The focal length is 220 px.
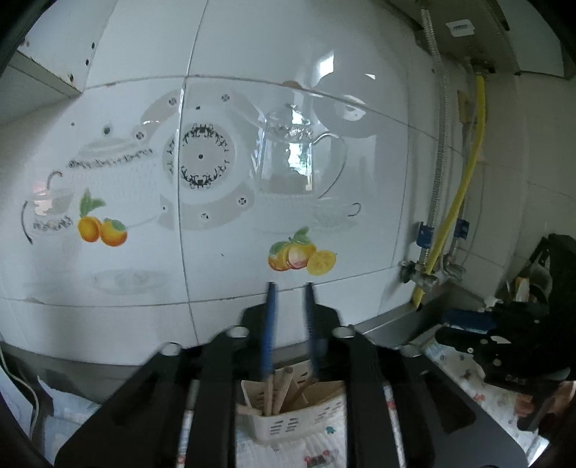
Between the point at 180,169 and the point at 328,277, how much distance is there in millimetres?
237

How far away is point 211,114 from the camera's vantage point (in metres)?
0.189

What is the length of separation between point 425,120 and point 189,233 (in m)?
0.422

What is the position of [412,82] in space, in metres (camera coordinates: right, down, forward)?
(0.215, -0.263, 0.280)

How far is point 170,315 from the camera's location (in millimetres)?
229

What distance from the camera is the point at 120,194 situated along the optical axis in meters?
0.172

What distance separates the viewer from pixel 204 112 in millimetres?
186

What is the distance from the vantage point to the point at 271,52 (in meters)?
0.188

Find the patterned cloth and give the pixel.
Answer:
(324, 454)

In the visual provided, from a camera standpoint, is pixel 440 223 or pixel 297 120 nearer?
pixel 297 120

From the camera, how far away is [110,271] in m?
0.184

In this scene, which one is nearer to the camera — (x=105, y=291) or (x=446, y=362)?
(x=105, y=291)

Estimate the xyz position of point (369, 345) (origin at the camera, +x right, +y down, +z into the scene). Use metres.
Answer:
(0.030, 0.043, 0.074)

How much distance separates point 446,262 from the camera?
0.410 meters

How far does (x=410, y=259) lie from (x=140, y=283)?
0.446 meters

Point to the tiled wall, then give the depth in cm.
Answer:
[252,72], 19.0 cm

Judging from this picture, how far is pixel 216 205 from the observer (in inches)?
8.65

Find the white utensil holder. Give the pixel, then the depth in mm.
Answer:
(292,414), 185 mm

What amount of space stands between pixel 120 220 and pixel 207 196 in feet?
0.326

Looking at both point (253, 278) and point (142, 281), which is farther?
point (253, 278)
